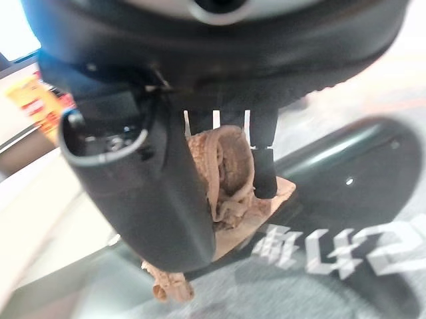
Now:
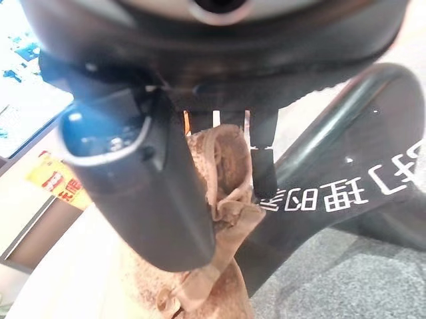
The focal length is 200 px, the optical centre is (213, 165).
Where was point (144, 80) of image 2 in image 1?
on the gripper
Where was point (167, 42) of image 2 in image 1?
on the gripper
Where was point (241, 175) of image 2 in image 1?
moved
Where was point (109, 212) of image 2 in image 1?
on the gripper
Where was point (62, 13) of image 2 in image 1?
on the gripper
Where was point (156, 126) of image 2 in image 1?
on the gripper
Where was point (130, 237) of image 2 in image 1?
on the gripper
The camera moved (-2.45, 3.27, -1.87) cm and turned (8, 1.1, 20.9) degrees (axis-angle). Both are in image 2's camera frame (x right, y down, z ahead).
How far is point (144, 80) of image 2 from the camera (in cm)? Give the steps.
In image 1: it moves with the camera, so can't triangulate
Estimated depth ≈ 5.5 cm
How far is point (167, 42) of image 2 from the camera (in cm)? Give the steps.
In image 1: it moves with the camera, so can't triangulate
Estimated depth ≈ 4.6 cm
